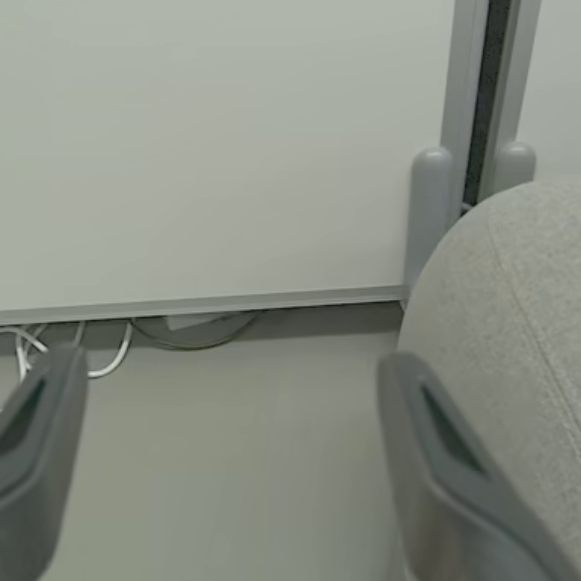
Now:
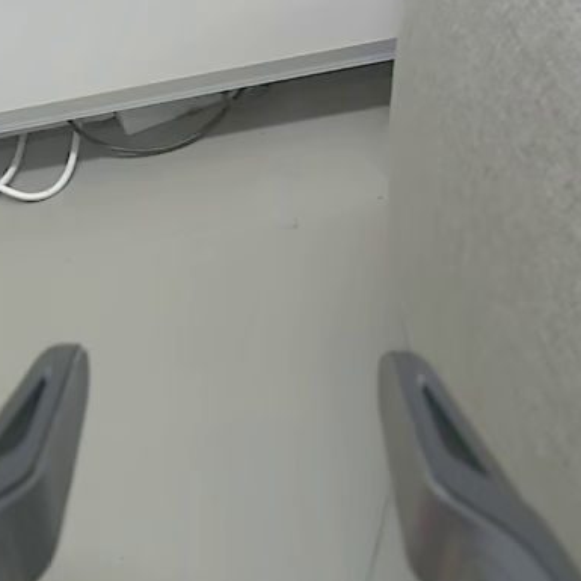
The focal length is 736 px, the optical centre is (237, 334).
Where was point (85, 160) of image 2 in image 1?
[135, 348]
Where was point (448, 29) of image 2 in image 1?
[438, 342]
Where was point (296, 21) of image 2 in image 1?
[320, 266]
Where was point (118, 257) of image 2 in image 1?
[158, 434]
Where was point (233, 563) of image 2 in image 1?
out of view
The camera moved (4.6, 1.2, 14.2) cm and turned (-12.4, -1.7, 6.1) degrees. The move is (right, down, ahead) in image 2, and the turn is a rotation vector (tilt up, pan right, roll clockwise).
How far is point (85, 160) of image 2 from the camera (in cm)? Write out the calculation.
Match in image 1: (135, 348)
Lens distortion: small
Corrected for the turn = (135, 348) rotated by (12.4, 1.7, -6.1) degrees = (149, 197)
Shift in x = 149 − 85 = 64 px
Pixels from centre = 149 − 237 = -88 px
Depth = (focal length × move right − pixels from centre × move ahead) ÷ shift = (736 × 4.6 − (-88) × 14.2) ÷ 64 = (3385.6 − (-1249.6)) ÷ 64 = 4635.2 ÷ 64 = 72.4 cm
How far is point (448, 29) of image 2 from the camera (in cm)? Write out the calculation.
Match in image 1: (438, 342)
Lens distortion: small
Corrected for the turn = (438, 342) rotated by (12.4, 1.7, -6.1) degrees = (458, 157)
Shift in y = 157 − 29 = 128 px
Pixels from centre = 157 − 334 = -177 px
Depth = (focal length × move down − pixels from centre × move ahead) ÷ shift = (736 × 1.2 − (-177) × 14.2) ÷ 128 = (883.2 − (-2513.4)) ÷ 128 = 3396.6 ÷ 128 = 26.5 cm
